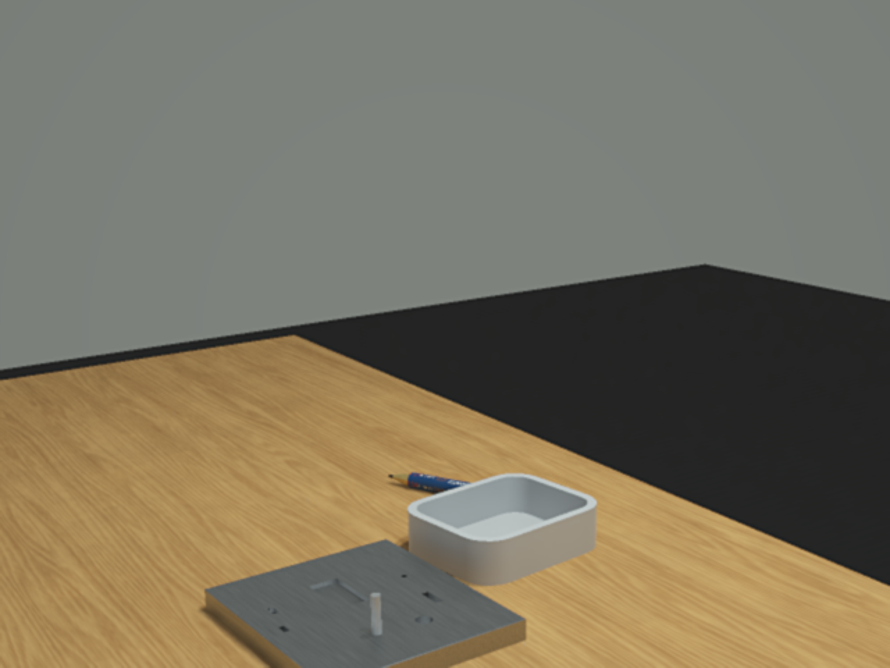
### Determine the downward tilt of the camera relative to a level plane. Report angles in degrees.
13°

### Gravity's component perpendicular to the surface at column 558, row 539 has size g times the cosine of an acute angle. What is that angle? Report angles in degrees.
90°

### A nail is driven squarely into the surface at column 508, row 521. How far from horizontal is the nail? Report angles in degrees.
89°

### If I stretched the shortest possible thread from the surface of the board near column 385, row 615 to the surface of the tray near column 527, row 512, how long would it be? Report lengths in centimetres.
1.6 cm

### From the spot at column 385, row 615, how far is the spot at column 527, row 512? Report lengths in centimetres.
23.6 cm

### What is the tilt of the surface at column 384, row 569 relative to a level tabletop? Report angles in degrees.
0°

